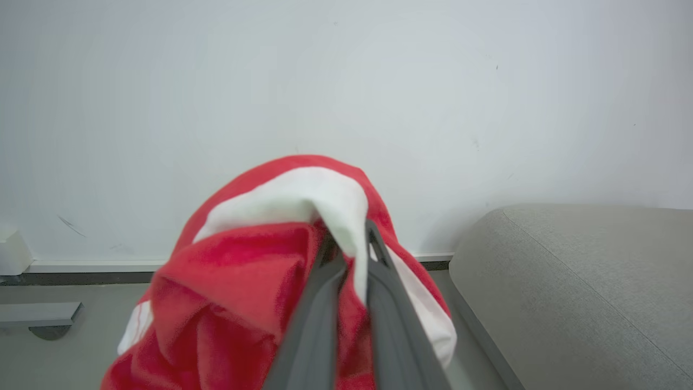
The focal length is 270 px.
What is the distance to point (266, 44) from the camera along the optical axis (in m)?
0.45

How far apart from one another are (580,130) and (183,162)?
0.99 m

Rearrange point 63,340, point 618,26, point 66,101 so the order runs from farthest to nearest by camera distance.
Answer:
point 618,26 > point 63,340 > point 66,101

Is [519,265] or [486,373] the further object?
[486,373]

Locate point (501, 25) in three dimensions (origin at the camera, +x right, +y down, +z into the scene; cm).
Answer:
(31.0, -36.4, 51.2)

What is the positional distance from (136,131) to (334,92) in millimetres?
375

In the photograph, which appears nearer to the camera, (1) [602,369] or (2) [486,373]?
(1) [602,369]

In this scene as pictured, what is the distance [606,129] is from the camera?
0.71 m

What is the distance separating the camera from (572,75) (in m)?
0.60

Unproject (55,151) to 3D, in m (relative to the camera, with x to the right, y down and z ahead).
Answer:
(-0.534, -0.102, 0.455)

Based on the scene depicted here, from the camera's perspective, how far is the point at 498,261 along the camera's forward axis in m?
0.55

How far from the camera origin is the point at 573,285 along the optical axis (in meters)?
0.43

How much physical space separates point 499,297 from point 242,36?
2.259 feet

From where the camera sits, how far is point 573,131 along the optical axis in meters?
0.69

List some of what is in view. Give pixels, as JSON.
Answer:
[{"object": "garment", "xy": [243, 271]}]

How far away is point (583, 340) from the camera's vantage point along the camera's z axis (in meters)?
0.39

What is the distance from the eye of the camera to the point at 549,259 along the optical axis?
472 millimetres

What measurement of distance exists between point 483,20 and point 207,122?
0.57 meters
